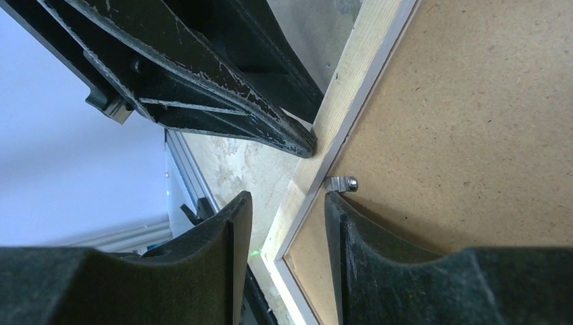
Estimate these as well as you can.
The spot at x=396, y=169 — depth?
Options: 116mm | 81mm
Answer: 116mm
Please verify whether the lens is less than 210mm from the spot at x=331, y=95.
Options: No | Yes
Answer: Yes
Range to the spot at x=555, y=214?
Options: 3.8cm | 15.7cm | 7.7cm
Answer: 7.7cm
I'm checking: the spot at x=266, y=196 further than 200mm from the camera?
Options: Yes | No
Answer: Yes
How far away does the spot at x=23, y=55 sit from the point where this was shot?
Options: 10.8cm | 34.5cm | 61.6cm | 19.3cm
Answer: 34.5cm
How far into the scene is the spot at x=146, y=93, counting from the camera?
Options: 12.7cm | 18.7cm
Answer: 12.7cm
